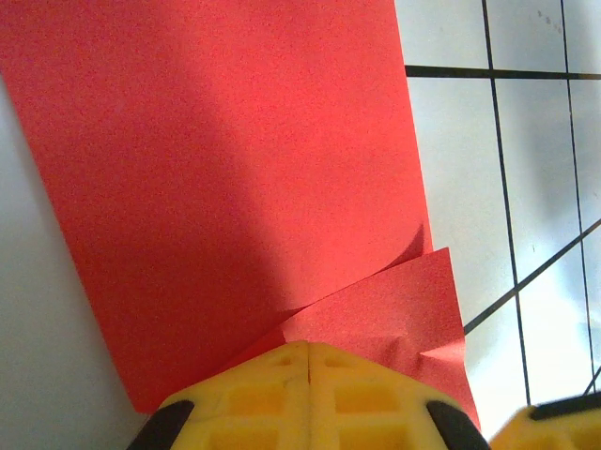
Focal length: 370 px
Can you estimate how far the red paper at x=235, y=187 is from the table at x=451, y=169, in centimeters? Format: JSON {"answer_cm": 9.3}
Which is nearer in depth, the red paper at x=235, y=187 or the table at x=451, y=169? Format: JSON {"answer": "red paper"}
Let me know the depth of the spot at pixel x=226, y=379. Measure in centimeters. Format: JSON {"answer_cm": 7.2}
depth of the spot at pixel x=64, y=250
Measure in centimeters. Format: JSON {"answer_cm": 6.5}
